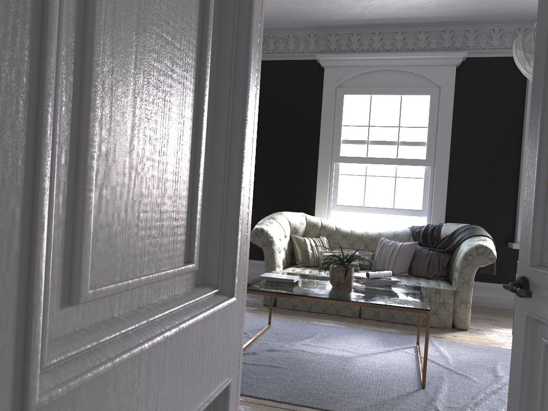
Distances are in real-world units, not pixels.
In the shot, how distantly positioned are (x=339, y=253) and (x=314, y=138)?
2035 millimetres

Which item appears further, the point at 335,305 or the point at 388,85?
the point at 388,85

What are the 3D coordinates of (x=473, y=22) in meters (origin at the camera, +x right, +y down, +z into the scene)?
(2.74, -2.65, 6.53)

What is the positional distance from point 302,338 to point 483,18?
5001 mm

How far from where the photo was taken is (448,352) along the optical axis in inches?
167

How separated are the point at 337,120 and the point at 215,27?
6.35 meters

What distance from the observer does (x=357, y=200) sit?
23.1 ft

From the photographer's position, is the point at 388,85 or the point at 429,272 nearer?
the point at 429,272

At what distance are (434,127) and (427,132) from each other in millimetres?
121

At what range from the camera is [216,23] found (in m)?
0.86

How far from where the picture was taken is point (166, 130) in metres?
0.71

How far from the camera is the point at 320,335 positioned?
4.53 meters

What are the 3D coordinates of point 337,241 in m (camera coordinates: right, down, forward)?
(0.86, 0.35, 6.44)

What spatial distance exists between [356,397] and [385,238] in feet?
11.4

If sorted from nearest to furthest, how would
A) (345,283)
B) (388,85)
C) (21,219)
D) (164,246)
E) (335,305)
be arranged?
1. (21,219)
2. (164,246)
3. (345,283)
4. (335,305)
5. (388,85)

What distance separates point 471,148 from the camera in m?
6.66

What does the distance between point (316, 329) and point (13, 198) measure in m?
4.57

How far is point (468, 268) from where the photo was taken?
16.8 feet

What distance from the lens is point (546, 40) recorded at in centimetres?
170

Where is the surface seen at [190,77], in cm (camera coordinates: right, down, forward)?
(-14, -22, 77)

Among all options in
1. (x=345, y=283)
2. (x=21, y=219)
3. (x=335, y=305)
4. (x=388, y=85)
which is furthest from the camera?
(x=388, y=85)

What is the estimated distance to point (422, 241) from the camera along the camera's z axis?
6.05 metres

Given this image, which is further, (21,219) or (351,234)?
(351,234)
